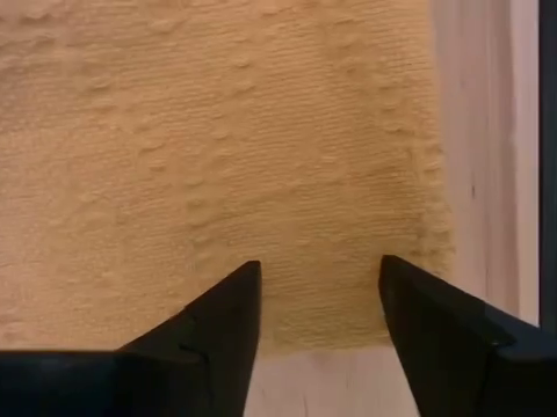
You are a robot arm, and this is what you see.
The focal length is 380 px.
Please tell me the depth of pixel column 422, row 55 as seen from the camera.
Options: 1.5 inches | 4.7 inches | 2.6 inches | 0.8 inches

4.7 inches

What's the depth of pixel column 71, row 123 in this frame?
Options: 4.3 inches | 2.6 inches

4.3 inches

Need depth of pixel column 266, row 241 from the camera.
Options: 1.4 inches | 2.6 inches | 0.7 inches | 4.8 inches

4.8 inches

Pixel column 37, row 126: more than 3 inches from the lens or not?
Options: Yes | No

Yes

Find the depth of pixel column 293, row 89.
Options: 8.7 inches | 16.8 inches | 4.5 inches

4.5 inches

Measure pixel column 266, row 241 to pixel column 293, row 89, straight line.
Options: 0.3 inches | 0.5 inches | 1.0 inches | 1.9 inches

1.9 inches

